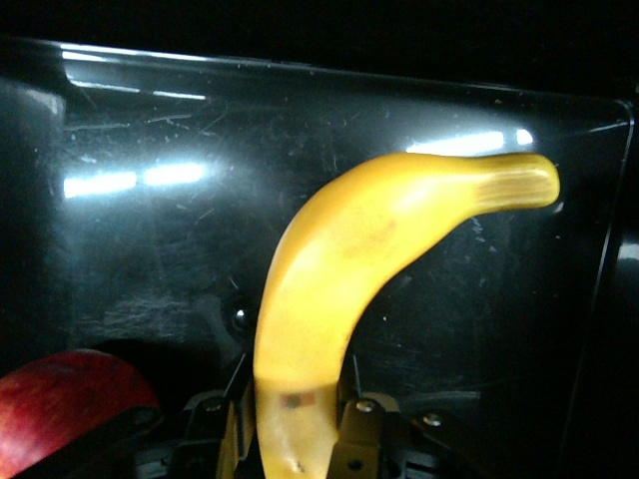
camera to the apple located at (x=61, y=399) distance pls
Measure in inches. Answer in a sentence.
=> Seen from the camera, the apple located at (x=61, y=399) lies at a depth of 5.2 inches.
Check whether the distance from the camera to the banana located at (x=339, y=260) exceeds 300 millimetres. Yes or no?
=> no
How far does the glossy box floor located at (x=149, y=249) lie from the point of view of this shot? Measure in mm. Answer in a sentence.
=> Looking through the camera, the glossy box floor located at (x=149, y=249) is about 169 millimetres away.
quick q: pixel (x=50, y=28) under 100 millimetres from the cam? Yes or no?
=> no
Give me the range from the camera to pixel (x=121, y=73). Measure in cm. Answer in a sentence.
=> From the lens, pixel (x=121, y=73) is about 15.8 centimetres away.
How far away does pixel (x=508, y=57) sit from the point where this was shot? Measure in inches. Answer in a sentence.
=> Relative to the camera, pixel (x=508, y=57) sits at a depth of 5.1 inches.
